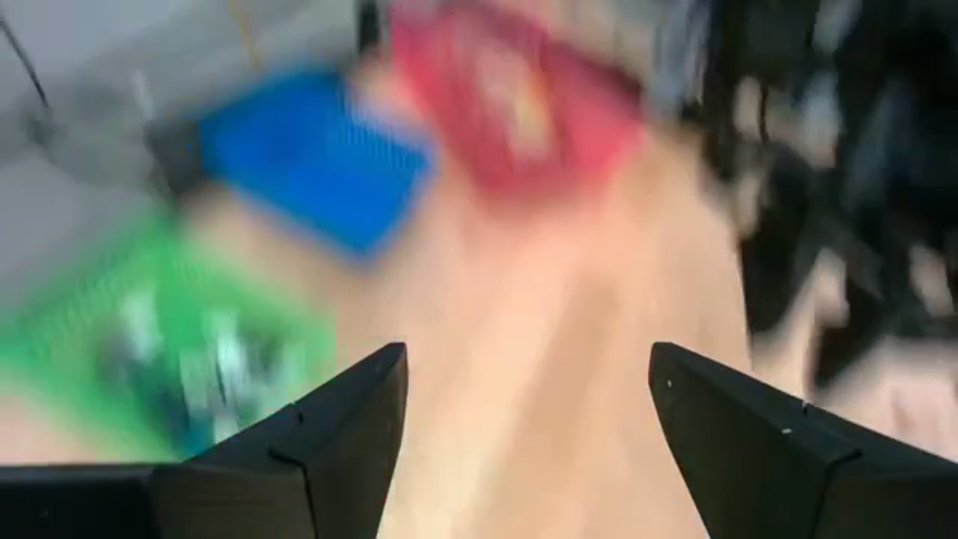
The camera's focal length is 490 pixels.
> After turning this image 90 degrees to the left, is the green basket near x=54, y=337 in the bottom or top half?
bottom
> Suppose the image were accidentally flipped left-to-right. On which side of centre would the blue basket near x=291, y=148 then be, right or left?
right
